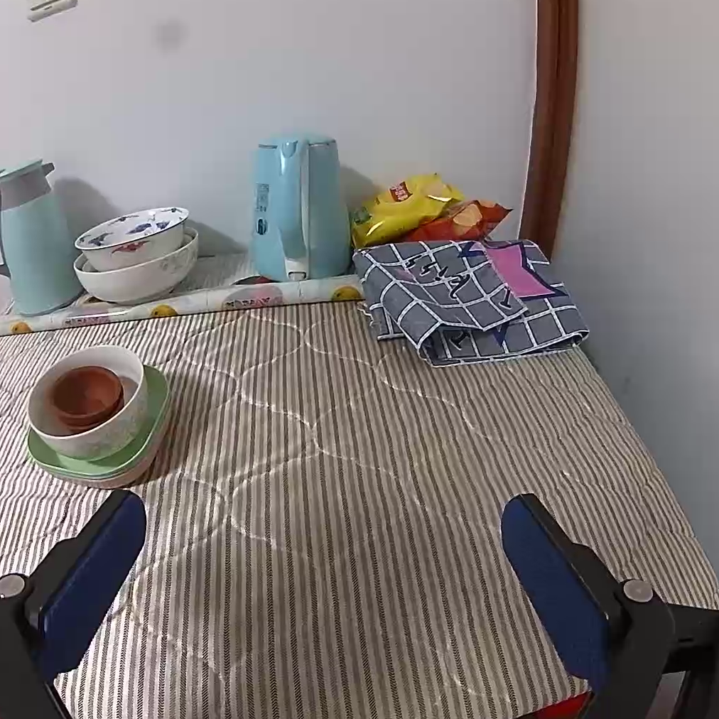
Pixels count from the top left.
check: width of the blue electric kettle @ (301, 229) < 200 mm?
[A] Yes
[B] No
[A]
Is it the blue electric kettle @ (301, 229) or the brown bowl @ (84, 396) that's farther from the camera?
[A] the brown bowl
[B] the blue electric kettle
[B]
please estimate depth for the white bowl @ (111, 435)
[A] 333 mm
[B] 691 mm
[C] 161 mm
[A]
